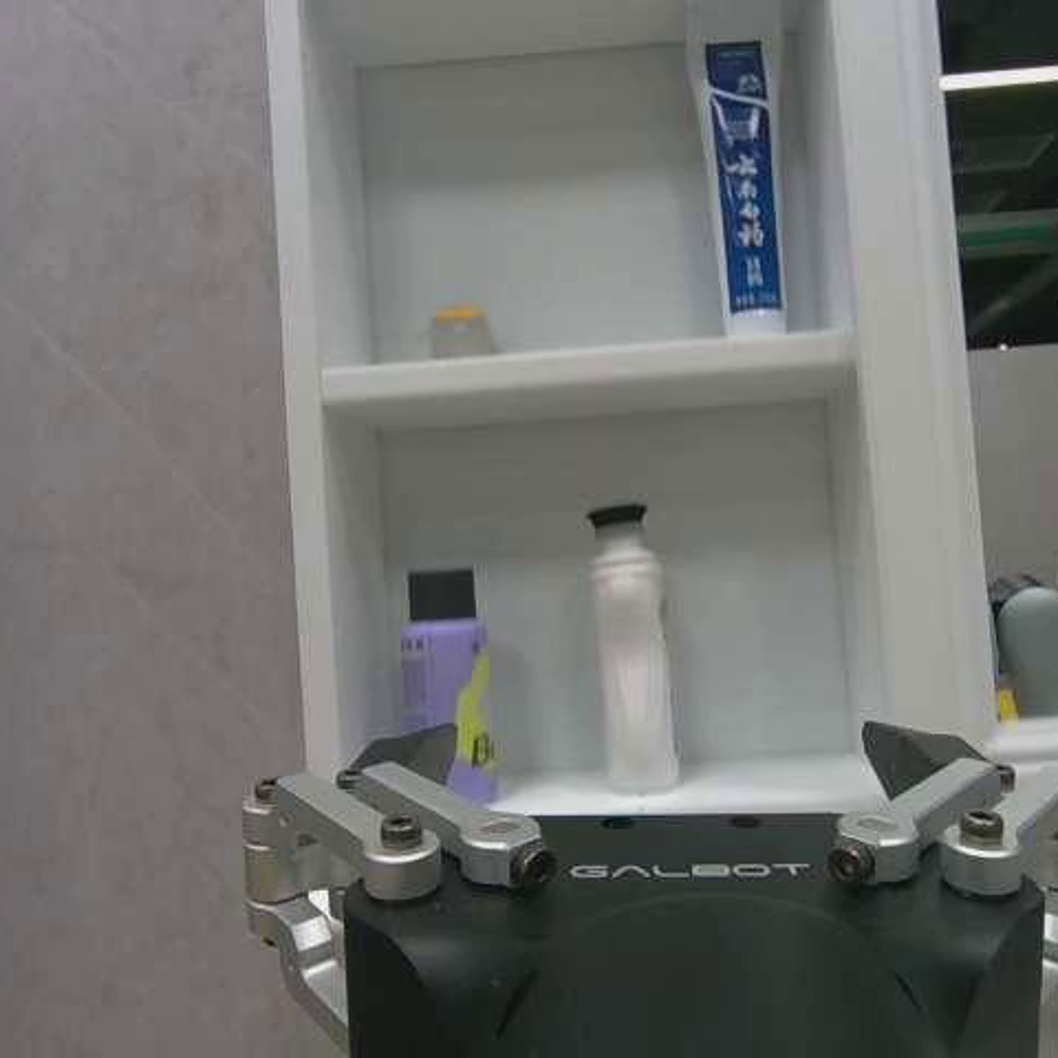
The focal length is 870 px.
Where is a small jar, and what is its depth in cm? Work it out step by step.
Pixel: (461, 331)
Edges: (430, 332), (490, 332)
Size in pixels = 490 - 430 = 60 px
Physical size: about 3.2 cm
Distance = focal length * physical size / size in pixels = 870 * 3.2 / 60 = 46.4 cm
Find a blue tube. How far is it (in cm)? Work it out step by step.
Pixel: (743, 186)
Edges: (717, 187), (777, 184)
Size in pixels = sqrt((777 - 717)^2 + (187 - 184)^2) = 60 px
Physical size: about 3.2 cm
Distance = focal length * physical size / size in pixels = 870 * 3.2 / 60 = 46.4 cm
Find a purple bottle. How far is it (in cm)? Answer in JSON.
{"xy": [448, 691], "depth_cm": 43.1}
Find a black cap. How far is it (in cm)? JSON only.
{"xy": [616, 516], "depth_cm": 45.2}
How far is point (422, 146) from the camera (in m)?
0.510
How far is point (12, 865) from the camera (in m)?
0.520
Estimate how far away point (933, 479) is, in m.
0.390
